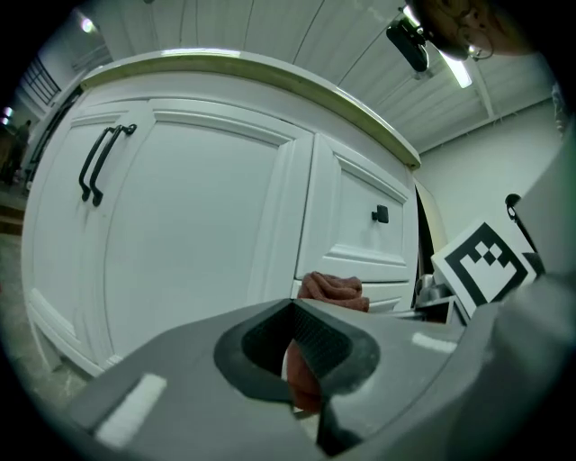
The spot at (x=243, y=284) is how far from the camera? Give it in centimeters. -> 14.2
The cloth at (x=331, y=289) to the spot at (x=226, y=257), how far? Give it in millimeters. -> 115
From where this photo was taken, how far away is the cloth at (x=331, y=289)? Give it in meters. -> 0.122
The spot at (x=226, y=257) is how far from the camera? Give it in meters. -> 0.140
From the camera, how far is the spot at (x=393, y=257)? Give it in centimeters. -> 22.9
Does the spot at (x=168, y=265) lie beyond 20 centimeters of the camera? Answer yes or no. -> No
